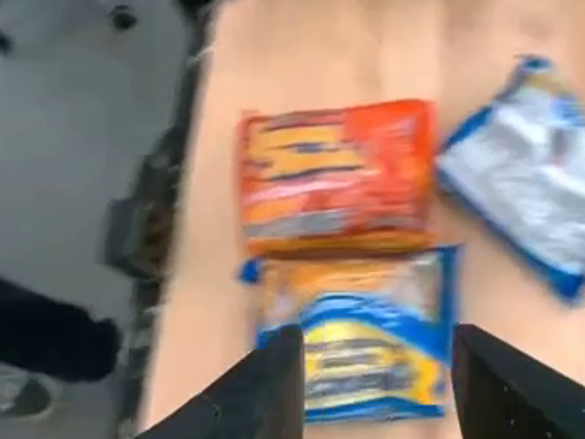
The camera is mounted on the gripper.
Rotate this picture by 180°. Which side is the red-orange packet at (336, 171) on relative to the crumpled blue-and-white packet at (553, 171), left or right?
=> right
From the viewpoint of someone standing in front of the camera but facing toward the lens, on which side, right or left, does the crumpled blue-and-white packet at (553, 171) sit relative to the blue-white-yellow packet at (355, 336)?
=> left
